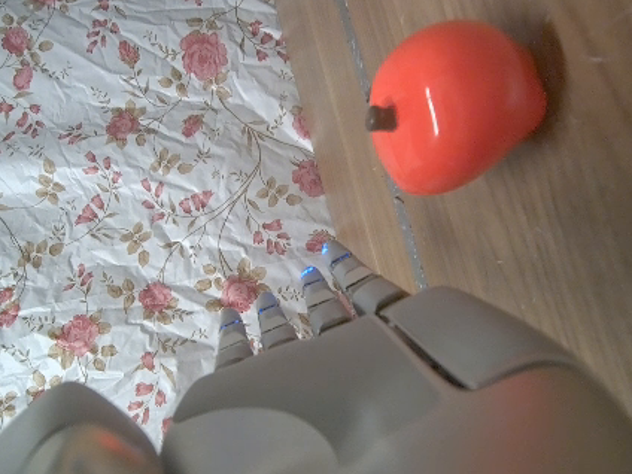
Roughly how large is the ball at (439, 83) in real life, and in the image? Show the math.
Actual size ≈ 5.0 cm
Opposite edges: (408, 37), (493, 165)
Size in pixels = √((493 − 408)² + (165 − 37)²) = 154 px
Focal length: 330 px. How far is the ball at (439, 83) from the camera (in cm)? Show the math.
Distance = focal length × actual size ÷ size in pixels = 330 × 5.0 ÷ 154 = 10.7 cm
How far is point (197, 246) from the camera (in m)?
0.519
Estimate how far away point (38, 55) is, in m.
0.576
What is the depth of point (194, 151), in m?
0.547
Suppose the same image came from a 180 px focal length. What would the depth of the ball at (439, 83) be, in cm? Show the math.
Distance = focal length × actual size ÷ size in pixels = 180 × 5.0 ÷ 154 = 5.8 cm
